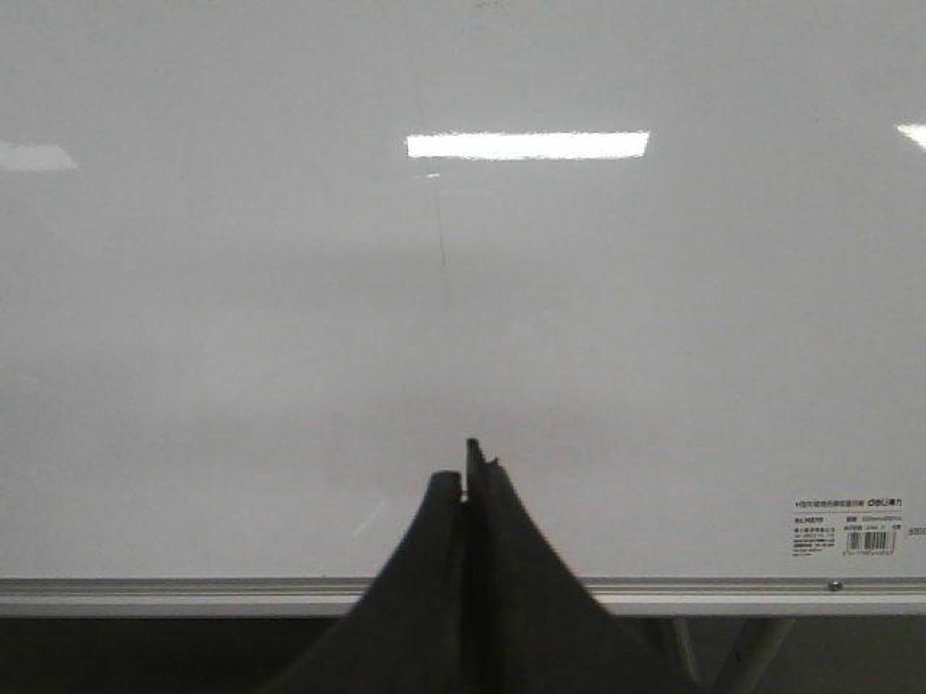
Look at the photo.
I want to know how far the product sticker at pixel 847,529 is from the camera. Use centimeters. Depth: 31.5 cm.
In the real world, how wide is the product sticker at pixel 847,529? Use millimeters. Around 26 mm, I'd say.
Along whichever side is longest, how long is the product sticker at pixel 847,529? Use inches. Looks like 1.9 in.
